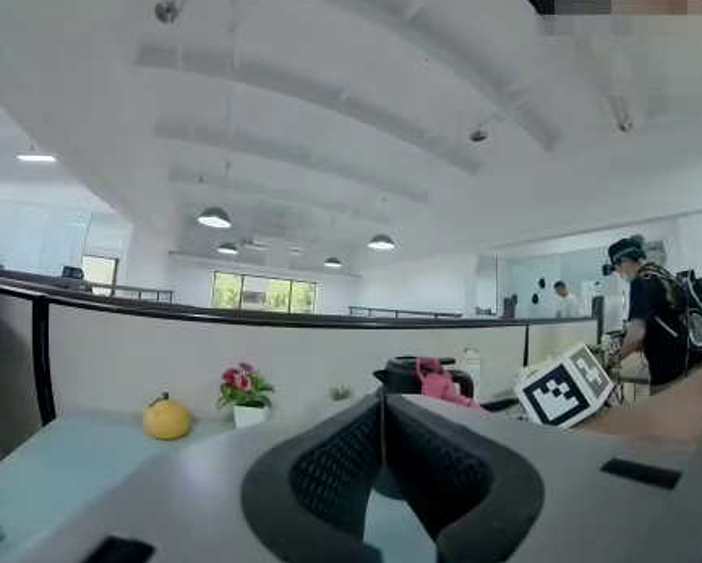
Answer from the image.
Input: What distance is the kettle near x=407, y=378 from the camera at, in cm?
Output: approximately 33.8 centimeters
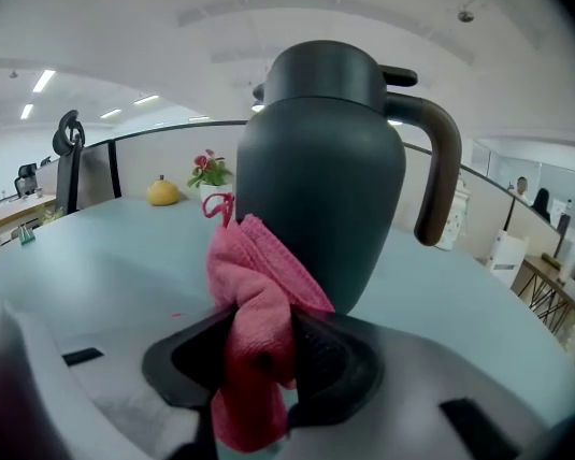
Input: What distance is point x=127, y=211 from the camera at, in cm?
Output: approximately 33.0 centimeters
